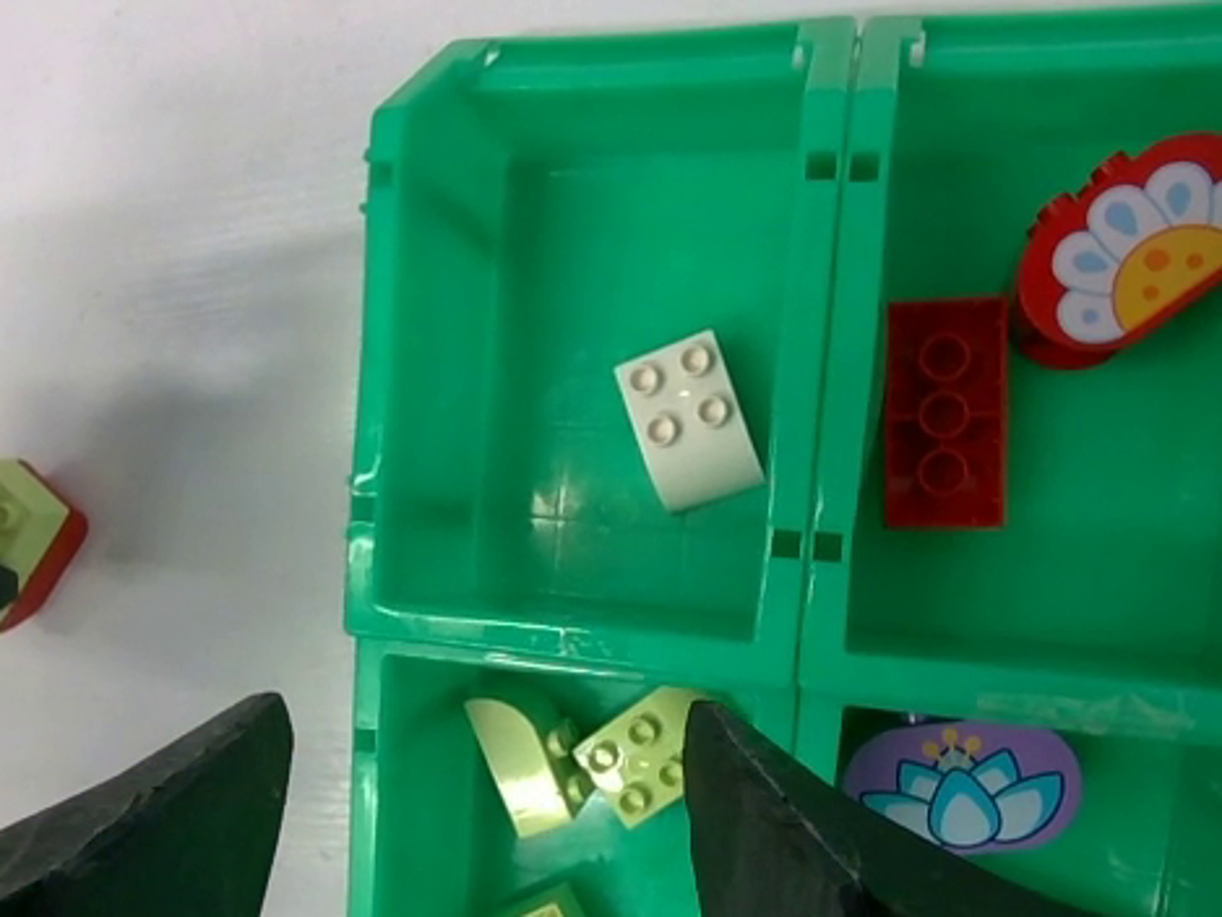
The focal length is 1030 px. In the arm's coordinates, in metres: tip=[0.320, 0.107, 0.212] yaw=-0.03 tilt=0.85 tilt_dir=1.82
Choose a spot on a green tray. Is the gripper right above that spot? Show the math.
Green tray: at (363, 535)
Spot straight below the gripper: (641, 637)
Gap right in the image ≈ -0.075 m
Gap up in the image ≈ 0.026 m
Image right, in the arm's axes = (cos(yaw), sin(yaw)) = (cos(-0.03), sin(-0.03)) = (1.000, -0.030)
Image up, in the arm's axes = (-sin(yaw), cos(yaw)) = (0.030, 1.000)
Move = gap right × image right + gap up × image up = -0.075 × (1.000, -0.030) + 0.026 × (0.030, 1.000) = (-0.074, 0.028) m
New position = tip + move = (0.320, 0.107) + (-0.074, 0.028) = (0.246, 0.135) m
Length of the move = √((-0.074)² + 0.028²) = 0.079 m
Lined up (within 0.02 m)? 0.079 ≥ 0.02, so no
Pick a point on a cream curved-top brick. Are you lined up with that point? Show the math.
Cream curved-top brick: at (686, 418)
Spot straight below the gripper: (641, 637)
Gap right in the image ≈ 0.001 m
Gap up in the image ≈ 0.059 m
Image right, in the arm's axes = (cos(yaw), sin(yaw)) = (cos(-0.03), sin(-0.03)) = (1.000, -0.030)
Image up, in the arm's axes = (-sin(yaw), cos(yaw)) = (0.030, 1.000)
Move = gap right × image right + gap up × image up = 0.001 × (1.000, -0.030) + 0.059 × (0.030, 1.000) = (0.003, 0.059) m
New position = tip + move = (0.320, 0.107) + (0.003, 0.059) = (0.323, 0.166) m
Length of the move = √(0.003² + 0.059²) = 0.059 m
Lined up (within 0.02 m)? 0.059 ≥ 0.02, so no
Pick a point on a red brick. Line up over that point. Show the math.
Red brick: at (56, 561)
Spot straight below the gripper: (641, 637)
Gap right in the image ≈ -0.238 m
Gap up in the image ≈ 0.015 m
Image right, in the arm's axes = (cos(yaw), sin(yaw)) = (cos(-0.03), sin(-0.03)) = (1.000, -0.030)
Image up, in the arm's axes = (-sin(yaw), cos(yaw)) = (0.030, 1.000)
Move = gap right × image right + gap up × image up = -0.238 × (1.000, -0.030) + 0.015 × (0.030, 1.000) = (-0.238, 0.022) m
New position = tip + move = (0.320, 0.107) + (-0.238, 0.022) = (0.082, 0.129) m
Length of the move = √((-0.238)² + 0.022²) = 0.239 m
Lined up already (within 0.02 m)? 0.239 ≥ 0.02, so no
